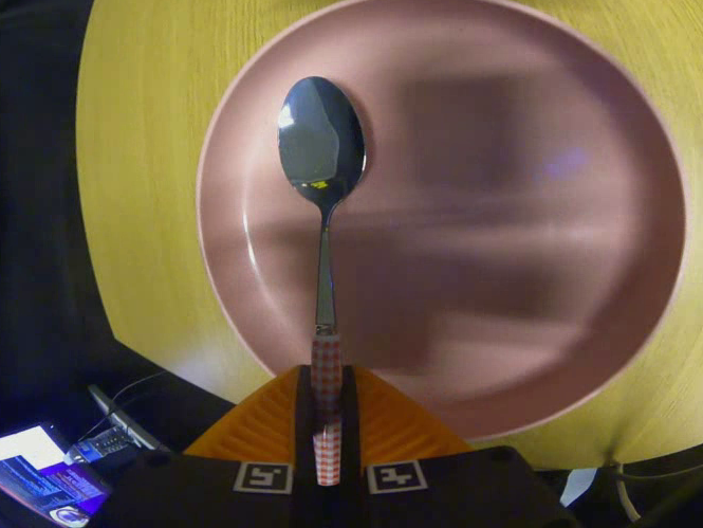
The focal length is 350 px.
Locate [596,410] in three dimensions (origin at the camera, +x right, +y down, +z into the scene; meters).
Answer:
(0.133, 0.093, 0.135)

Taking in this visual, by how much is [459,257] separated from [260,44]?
0.173 m

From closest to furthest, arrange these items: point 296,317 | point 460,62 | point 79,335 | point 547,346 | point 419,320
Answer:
point 460,62
point 547,346
point 419,320
point 296,317
point 79,335

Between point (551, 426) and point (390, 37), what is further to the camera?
point (551, 426)

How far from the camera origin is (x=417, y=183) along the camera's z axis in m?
0.141

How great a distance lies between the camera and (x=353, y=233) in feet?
0.530

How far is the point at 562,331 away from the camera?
0.127 meters

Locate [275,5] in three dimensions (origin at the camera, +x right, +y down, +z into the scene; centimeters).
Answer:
(-4.2, -17.2, 14.5)

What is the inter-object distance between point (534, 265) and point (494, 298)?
24 mm

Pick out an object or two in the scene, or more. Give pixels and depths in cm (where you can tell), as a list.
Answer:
- round yellow wooden table [153, 161]: 23.1 cm
- pink plate [544, 192]: 11.7 cm
- lit screen [35, 474]
- steel spoon [322, 149]: 14.5 cm

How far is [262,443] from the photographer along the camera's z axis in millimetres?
86

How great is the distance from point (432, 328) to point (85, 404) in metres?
1.020

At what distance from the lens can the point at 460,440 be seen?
0.087 meters

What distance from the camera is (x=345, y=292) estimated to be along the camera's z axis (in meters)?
0.172

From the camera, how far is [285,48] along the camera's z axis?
120mm

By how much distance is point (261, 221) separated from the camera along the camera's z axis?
0.586 ft

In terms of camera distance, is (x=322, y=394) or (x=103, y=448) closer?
(x=322, y=394)

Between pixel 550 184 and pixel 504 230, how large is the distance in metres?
0.028
